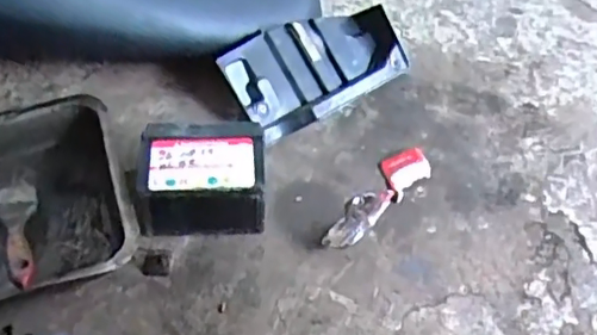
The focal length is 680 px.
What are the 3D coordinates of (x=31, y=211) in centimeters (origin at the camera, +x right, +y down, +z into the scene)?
(-22.9, 3.8, 59.7)

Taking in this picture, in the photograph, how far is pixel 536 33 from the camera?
2.816 ft

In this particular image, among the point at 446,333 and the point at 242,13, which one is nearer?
the point at 446,333

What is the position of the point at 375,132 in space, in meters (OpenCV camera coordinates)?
(0.084, -0.037, 0.733)

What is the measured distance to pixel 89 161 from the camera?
2.107 ft

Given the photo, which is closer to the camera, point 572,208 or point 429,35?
point 572,208

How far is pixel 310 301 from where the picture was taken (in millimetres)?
596

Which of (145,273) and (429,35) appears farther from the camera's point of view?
(429,35)

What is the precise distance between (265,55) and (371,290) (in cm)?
28.1

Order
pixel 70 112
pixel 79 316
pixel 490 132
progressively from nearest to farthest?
pixel 79 316
pixel 70 112
pixel 490 132

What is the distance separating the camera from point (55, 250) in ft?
2.002

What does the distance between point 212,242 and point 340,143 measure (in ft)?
0.586

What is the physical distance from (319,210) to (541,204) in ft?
0.735

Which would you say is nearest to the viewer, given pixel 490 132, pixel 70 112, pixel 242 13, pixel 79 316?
pixel 79 316

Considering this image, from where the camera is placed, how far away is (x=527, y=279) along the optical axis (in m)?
0.619

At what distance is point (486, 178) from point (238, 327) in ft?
0.984

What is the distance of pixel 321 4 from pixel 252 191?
14.69 inches

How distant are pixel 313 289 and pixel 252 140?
14.4 centimetres

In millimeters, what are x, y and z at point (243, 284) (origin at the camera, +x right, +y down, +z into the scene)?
(-48, 103, 604)

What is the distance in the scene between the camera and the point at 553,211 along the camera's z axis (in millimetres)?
671

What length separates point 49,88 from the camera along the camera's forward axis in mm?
750

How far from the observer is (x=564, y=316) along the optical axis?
59.7 centimetres

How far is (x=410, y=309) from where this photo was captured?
0.597 m
